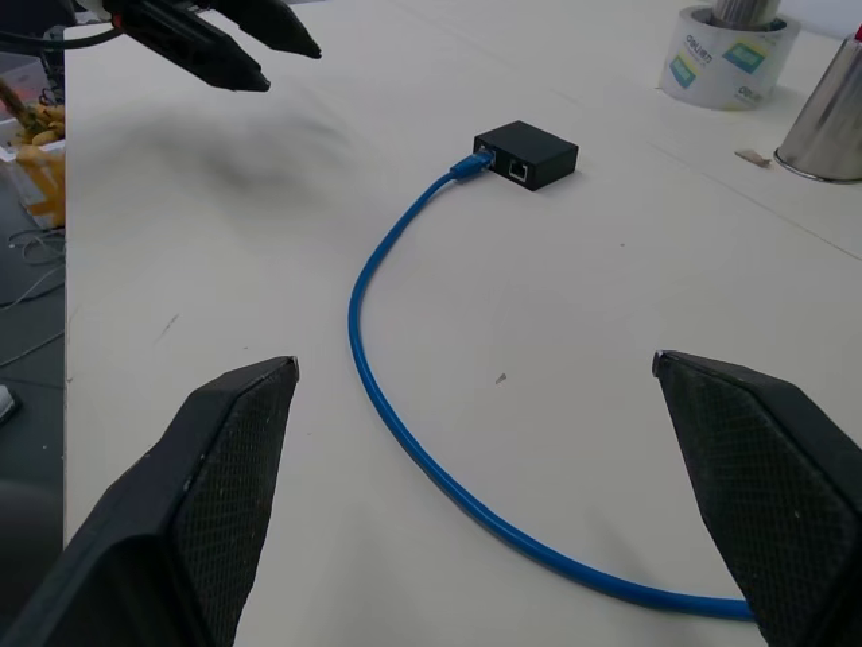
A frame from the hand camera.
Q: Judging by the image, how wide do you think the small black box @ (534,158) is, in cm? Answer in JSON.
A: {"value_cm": 6.4}
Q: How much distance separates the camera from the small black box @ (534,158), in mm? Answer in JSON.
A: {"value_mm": 325}
